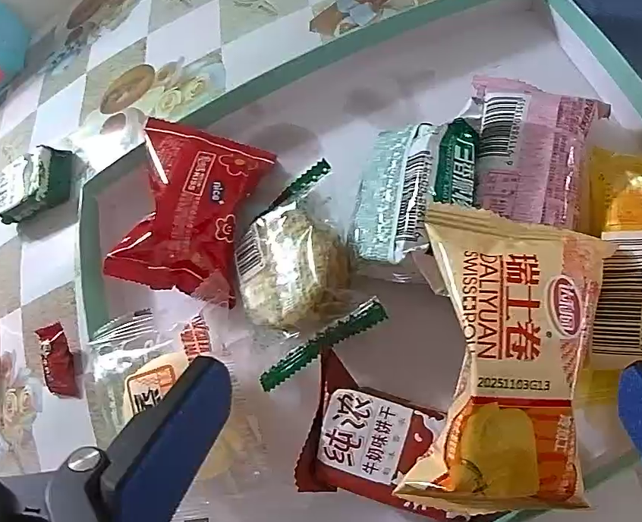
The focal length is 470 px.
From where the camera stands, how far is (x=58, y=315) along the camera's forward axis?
27.4 cm

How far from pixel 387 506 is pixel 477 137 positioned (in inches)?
6.22

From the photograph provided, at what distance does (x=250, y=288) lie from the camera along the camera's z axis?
202 mm

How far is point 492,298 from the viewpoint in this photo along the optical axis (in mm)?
129

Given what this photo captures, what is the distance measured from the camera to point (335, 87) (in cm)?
24.4

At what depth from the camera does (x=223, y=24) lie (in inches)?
11.71

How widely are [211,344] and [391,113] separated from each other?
14.3 centimetres

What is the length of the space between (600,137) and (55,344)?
325 mm

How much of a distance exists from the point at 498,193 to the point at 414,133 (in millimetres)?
39

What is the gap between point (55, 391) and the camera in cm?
25.6

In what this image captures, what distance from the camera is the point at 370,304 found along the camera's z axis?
17.6cm

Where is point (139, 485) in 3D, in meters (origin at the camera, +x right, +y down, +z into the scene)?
(-0.035, 0.040, 0.074)

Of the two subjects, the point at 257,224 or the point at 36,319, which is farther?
the point at 36,319

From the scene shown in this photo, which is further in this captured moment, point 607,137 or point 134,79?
point 134,79

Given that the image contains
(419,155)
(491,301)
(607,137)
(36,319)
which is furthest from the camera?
(36,319)

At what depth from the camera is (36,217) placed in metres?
0.311

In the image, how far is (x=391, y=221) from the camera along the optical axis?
16.9cm

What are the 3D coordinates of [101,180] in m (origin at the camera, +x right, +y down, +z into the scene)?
(-0.133, -0.044, 0.254)

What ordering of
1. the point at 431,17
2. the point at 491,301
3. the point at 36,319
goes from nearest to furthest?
the point at 491,301 < the point at 431,17 < the point at 36,319

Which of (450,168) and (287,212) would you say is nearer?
(450,168)

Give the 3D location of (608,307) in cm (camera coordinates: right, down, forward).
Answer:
(9.7, 1.8, 13.7)

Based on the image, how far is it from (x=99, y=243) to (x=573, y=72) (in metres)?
0.281

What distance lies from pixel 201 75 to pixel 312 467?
24.5cm
